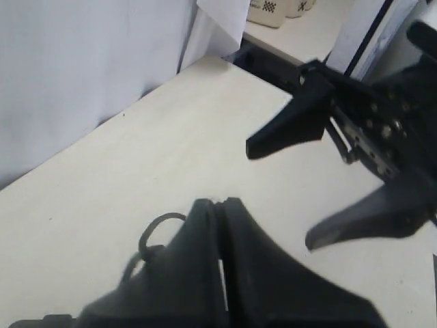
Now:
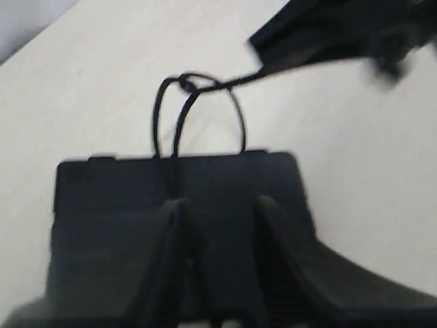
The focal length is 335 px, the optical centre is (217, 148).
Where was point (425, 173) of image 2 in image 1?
out of view
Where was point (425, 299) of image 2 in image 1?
on the gripper
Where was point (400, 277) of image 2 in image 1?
out of view
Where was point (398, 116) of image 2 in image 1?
[337, 270]
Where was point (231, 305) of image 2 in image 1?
out of view
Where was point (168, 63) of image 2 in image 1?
[133, 214]
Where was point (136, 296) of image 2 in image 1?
on the gripper
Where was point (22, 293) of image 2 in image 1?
out of view
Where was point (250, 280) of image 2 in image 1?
out of view
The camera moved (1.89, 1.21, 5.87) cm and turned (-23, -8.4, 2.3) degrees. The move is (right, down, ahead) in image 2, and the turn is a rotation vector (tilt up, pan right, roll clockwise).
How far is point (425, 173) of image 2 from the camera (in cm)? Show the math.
Match in image 1: out of view, so can't triangulate
Depth by eye ~ 48.2 cm
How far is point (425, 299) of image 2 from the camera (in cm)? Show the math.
Match in image 1: it moves with the camera, so can't triangulate
Depth by eye ~ 5.5 cm
